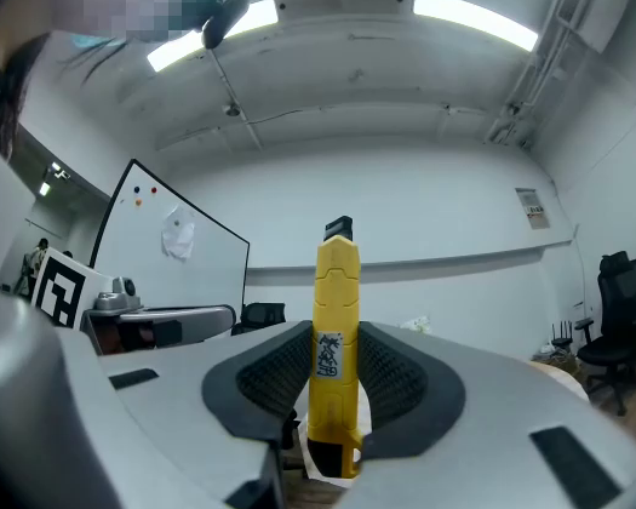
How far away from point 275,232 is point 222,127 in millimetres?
1429

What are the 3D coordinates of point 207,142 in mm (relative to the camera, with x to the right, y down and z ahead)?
(-1514, -1438, 2000)

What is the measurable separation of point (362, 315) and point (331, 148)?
181.9 cm

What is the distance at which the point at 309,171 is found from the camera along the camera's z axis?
185.0 cm

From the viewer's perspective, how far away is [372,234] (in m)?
1.532

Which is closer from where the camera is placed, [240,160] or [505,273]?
[505,273]

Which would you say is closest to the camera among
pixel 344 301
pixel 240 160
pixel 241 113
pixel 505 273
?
pixel 344 301

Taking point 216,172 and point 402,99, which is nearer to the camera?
point 402,99

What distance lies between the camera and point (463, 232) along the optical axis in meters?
1.365

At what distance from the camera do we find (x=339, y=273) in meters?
0.111

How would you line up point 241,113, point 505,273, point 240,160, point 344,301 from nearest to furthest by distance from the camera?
1. point 344,301
2. point 505,273
3. point 241,113
4. point 240,160

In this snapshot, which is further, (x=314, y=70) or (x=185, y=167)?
(x=185, y=167)

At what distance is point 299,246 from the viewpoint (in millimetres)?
1628

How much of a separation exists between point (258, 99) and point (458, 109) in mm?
2237

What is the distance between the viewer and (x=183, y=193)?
216.5cm

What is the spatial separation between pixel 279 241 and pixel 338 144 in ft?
4.355

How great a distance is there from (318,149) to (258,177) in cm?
76.7

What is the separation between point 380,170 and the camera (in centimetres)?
170.0

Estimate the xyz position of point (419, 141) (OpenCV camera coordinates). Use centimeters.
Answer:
(120.7, -135.4, 172.6)

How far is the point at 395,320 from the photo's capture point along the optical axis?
1.437 metres

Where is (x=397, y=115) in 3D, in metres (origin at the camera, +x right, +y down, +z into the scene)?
(0.881, -1.569, 1.589)

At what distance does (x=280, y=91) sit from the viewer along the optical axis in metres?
1.547

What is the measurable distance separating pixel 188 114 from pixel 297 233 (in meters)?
2.088
